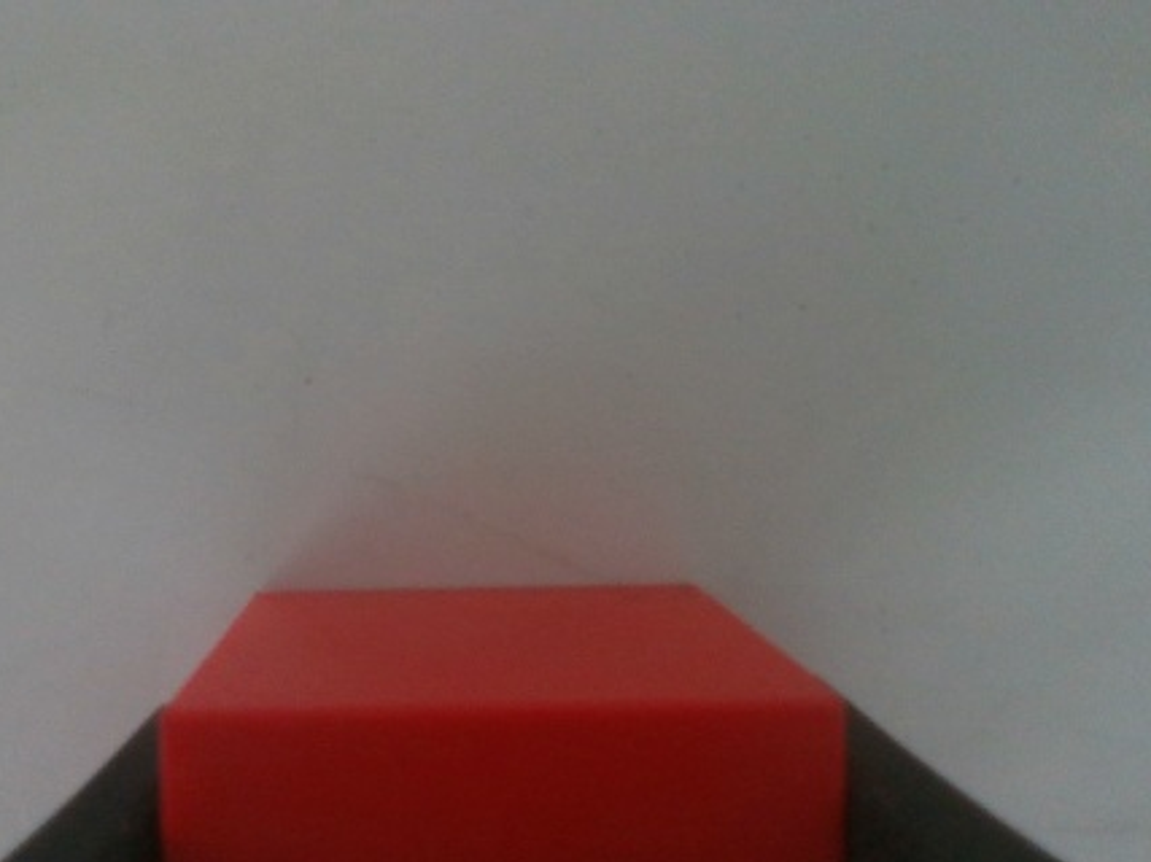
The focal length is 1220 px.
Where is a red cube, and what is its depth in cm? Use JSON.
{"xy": [502, 779], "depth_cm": 9.5}
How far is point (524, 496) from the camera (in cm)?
14.1
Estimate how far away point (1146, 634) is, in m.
0.147
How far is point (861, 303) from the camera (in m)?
0.140
